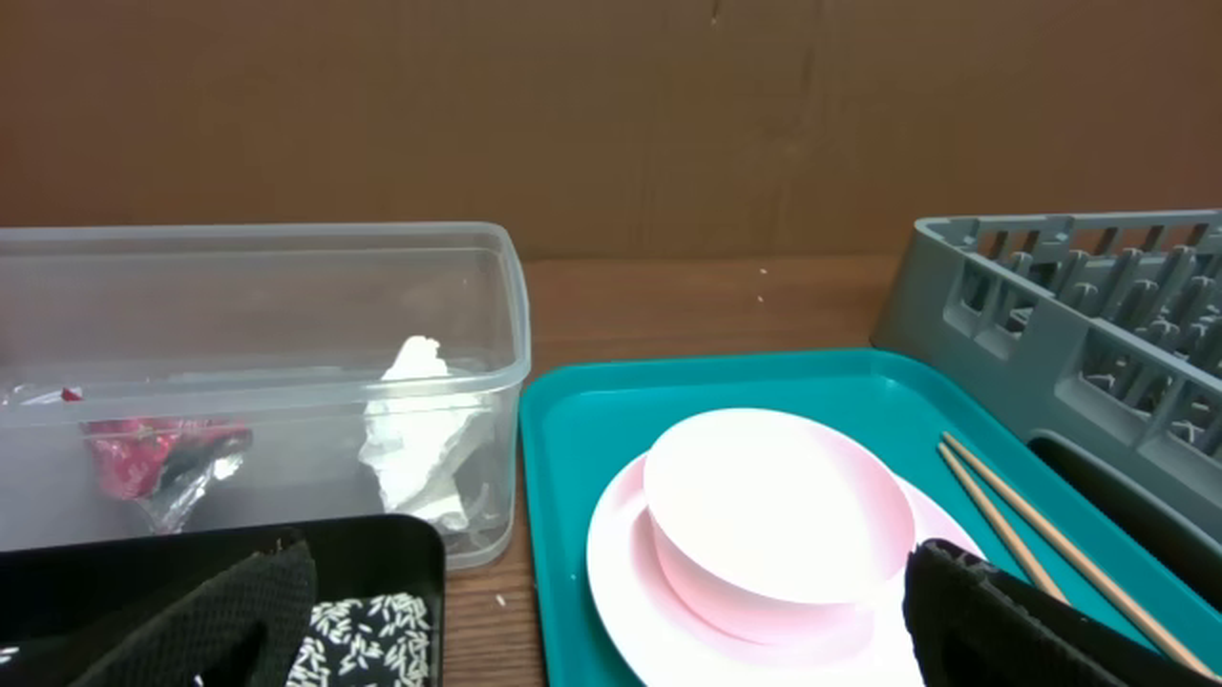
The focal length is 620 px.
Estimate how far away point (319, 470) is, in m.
0.25
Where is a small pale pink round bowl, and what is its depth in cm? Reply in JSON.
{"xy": [778, 504], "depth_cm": 32.2}
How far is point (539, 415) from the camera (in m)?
0.39
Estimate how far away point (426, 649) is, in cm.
25.3
